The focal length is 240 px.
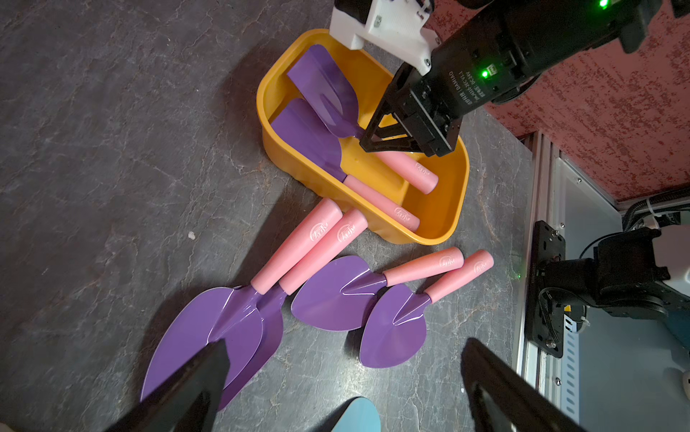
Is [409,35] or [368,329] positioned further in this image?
[368,329]

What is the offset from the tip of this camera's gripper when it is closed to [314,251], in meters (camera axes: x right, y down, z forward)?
(-0.027, -0.017, 0.138)

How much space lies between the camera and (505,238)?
399 millimetres

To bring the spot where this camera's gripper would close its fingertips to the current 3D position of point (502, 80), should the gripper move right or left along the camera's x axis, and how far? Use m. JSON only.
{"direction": "right", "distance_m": 0.113}

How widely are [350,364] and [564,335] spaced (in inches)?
14.74

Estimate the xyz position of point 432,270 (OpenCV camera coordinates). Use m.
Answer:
(0.109, 0.063, 0.292)

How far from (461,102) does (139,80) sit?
1.008 feet

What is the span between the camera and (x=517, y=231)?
417 millimetres

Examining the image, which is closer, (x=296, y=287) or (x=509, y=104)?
(x=296, y=287)

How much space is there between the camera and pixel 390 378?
0.875ft

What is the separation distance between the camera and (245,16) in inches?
12.34

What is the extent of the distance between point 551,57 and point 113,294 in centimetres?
35.5

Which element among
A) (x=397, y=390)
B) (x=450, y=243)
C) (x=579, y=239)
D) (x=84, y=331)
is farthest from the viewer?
(x=579, y=239)

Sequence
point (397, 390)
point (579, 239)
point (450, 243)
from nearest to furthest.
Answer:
point (397, 390)
point (450, 243)
point (579, 239)

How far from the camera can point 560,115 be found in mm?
493

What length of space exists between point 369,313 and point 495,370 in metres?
0.20

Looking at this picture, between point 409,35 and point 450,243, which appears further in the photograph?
point 450,243

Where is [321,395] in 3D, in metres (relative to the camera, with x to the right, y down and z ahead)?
(-0.020, 0.164, 0.235)

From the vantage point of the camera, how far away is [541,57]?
0.506ft

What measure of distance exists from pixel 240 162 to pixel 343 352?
0.22 m

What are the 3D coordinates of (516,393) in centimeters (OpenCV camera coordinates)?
(4.8, 4.6, 6.7)

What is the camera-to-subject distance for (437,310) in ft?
1.03

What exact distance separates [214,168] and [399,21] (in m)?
0.21

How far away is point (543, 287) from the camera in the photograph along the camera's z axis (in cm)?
37.6

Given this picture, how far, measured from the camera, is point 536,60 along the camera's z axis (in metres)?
0.16

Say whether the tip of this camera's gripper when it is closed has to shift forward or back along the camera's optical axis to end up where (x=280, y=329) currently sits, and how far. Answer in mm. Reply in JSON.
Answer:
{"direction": "forward", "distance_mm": 132}

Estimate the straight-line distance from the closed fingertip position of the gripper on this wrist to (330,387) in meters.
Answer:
0.18
